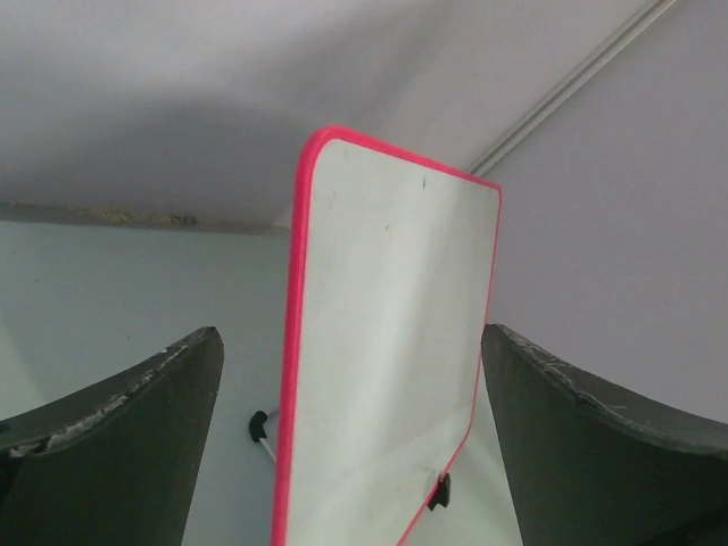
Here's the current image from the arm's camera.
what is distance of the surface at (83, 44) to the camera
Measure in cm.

31.8 centimeters.

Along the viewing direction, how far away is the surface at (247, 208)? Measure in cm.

Close to 59.4 centimeters.

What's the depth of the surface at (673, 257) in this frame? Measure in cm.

I'd say 80.6 centimeters.

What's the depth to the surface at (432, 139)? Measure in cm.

Roughly 74.8 centimeters.

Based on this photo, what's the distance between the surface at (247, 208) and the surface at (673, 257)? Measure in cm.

I get 68.7 centimeters.

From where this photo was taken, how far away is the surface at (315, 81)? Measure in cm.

48.2 centimeters or so.

